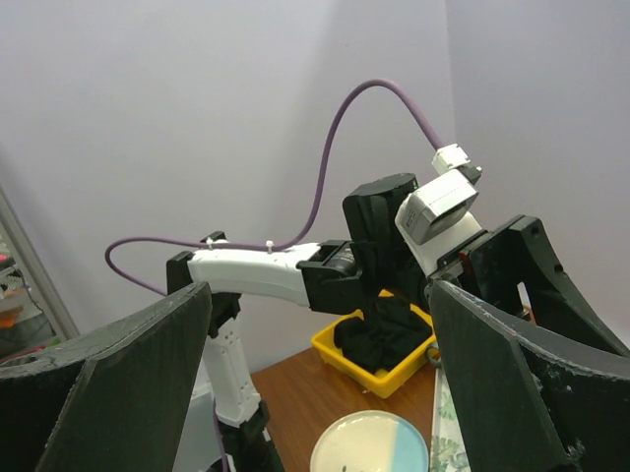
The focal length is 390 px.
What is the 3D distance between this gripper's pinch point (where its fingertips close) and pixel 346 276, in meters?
0.227

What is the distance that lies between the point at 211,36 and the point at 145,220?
399 mm

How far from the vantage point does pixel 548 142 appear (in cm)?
82.6

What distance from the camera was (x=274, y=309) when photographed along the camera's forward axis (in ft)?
3.213

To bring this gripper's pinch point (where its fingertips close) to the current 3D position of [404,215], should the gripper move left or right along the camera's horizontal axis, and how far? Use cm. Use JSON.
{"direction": "right", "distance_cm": 5.8}

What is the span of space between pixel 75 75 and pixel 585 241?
1.070 meters

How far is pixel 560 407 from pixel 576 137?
2.871ft

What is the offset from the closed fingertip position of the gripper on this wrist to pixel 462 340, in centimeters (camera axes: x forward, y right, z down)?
(-3.3, 4.3, 1.2)

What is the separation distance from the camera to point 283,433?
0.787 meters

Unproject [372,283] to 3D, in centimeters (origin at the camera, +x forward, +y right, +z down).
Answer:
(37.6, 4.8, 4.0)

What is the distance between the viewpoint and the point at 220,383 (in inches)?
24.00

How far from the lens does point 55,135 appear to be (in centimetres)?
71.1

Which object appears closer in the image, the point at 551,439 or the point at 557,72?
the point at 551,439

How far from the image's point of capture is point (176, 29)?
74.2cm

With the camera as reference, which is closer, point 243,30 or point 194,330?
point 194,330

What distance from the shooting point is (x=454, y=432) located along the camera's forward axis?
700mm

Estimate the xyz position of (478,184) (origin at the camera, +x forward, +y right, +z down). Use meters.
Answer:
(1.055, 0.427, -0.158)

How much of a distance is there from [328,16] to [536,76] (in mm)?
463

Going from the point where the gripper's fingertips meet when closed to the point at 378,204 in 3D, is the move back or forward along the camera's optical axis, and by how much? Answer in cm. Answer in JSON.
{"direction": "forward", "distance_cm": 18.1}

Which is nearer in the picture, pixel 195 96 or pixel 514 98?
pixel 195 96

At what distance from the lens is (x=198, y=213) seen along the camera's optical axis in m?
0.853

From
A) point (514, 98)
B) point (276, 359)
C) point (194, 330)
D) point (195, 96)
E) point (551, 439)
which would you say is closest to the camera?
point (551, 439)

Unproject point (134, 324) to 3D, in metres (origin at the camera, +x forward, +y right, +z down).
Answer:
(0.098, -0.048, 0.021)

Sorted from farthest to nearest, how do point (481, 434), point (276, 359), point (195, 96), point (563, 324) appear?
point (276, 359) > point (195, 96) > point (563, 324) > point (481, 434)

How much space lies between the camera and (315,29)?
33.22 inches

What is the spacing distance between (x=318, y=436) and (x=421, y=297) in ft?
1.833

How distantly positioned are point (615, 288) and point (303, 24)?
0.868m
